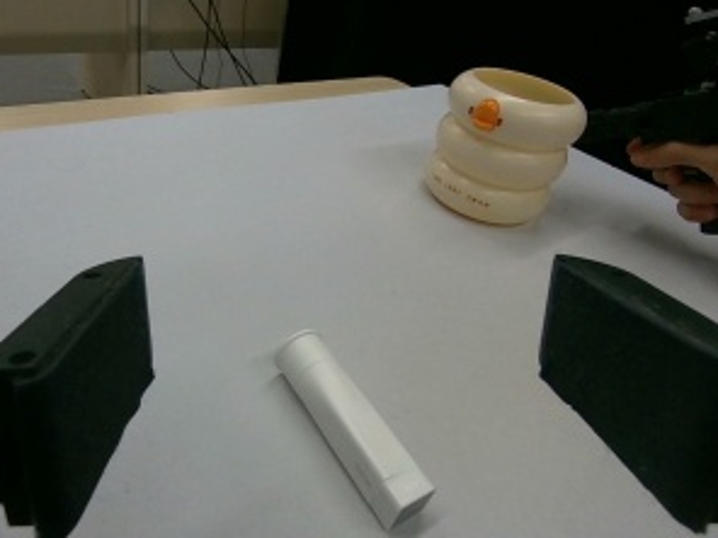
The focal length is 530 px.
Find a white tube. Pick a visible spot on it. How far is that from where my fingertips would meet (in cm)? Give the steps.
Where the fingertips would meet: pixel (353, 277), depth ≈ 11.2 cm
White tube: pixel (350, 427), depth ≈ 21.4 cm
Forward = object depth - fingertip depth = 21.4 - 11.2 = 10.2 cm
Right of the fingertips ≈ 0.9 cm
Down from the fingertips ≈ 6.8 cm
Straight-line distance = √(forward² + right² + down²) = √(10.2² + 0.9² + 6.8²) = 12.3 cm
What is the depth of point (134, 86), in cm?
178.7
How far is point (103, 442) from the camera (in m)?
0.078
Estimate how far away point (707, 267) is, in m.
0.424
